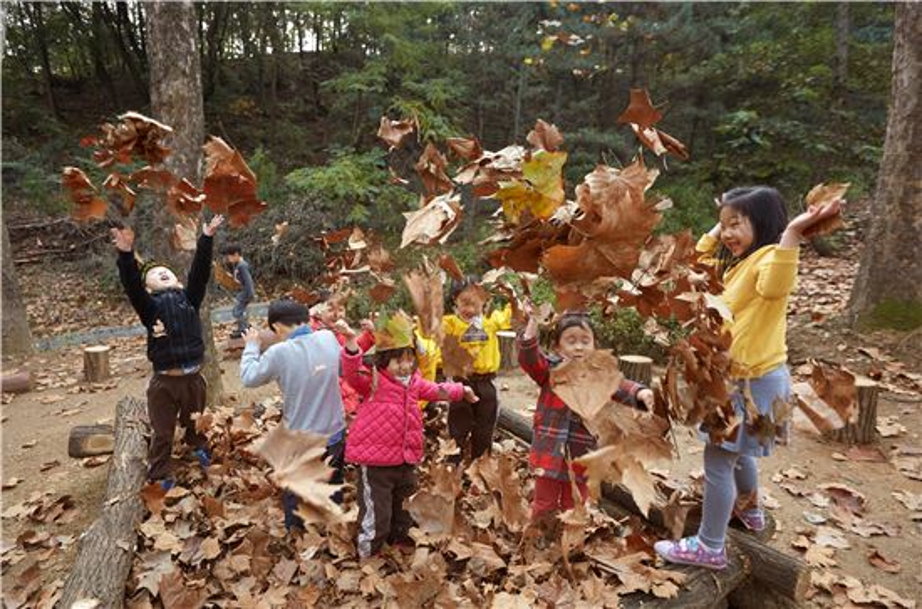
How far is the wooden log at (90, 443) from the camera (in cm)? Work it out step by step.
Edges: (67, 440), (114, 440)
Actual span ≈ 38.0 cm
Span in pixels = 114 − 67 = 47 px
Focal length ≈ 560 px
Distance from the camera = focal length × actual span / span in pixels = 560 × 38.0 / 47 = 452.8 cm
